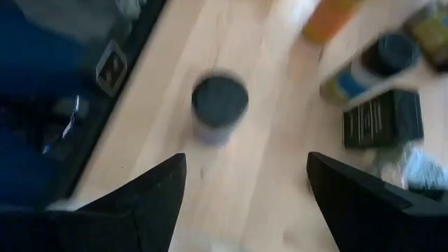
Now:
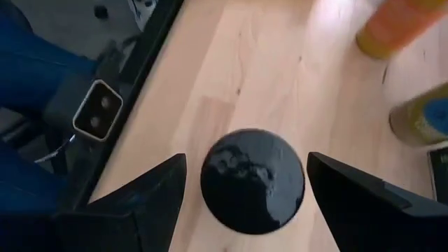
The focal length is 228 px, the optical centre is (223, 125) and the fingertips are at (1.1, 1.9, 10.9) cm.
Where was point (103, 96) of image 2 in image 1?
[114, 58]
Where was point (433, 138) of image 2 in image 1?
[344, 99]
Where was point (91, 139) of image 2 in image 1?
[103, 91]
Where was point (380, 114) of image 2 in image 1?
[314, 84]
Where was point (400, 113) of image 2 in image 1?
[327, 82]
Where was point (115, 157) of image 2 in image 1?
[115, 115]
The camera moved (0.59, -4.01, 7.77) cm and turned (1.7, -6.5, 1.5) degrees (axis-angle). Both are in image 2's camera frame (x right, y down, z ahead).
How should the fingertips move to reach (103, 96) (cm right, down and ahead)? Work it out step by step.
In image 1: (114, 58)
Lens distortion: small
With the camera's turn undone = (114, 58) rotated by (-1.7, 6.5, -1.5) degrees = (143, 71)
Disparity in x = 143 − 103 = 40 px
Pixels from centre = 143 − 223 = -80 px
Depth = (focal length × move right − pixels from centre × move ahead) / disparity = (228 × 0.59 − (-80) × 7.77) / 40 = (134.52 − (-621.6)) / 40 = 756.12 / 40 = 18.9 cm
Right of the camera = (x − centre x) × depth / focal length = (103 − 223) × 18.9 / 228 = -9.9 cm
Down from the camera = (y − centre y) × depth / focal length = (96 − 125) × 18.9 / 228 = -2.4 cm
From the fingertips = (right, down, depth) − fingertips = (-9.9, -2.4, 18.9) − (1.1, 1.9, 10.9) = (-11.0, -4.3, 8.0) cm
Is that point where the fingertips would close? no
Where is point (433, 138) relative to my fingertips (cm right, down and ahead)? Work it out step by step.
In image 1: (344, 99)
Lens distortion: small
With the camera's turn undone = (344, 99) rotated by (-1.7, 6.5, -1.5) degrees = (378, 101)
Disparity in x = 378 − 433 = -55 px
Pixels from centre = 378 − 223 = 155 px
Depth = (focal length × move right − pixels from centre × move ahead) / disparity = (228 × 0.59 − 155 × 7.77) / (-55) = (134.52 − 1204.35) / (-55) = -1069.83 / (-55) = 19.5 cm
Right of the camera ≈ 18.3 cm
Down from the camera ≈ 1.2 cm
From the fingertips = (right, down, depth) − fingertips = (18.3, 1.2, 19.5) − (1.1, 1.9, 10.9) = (17.2, -0.7, 8.6) cm
Is that point where the fingertips would close? no
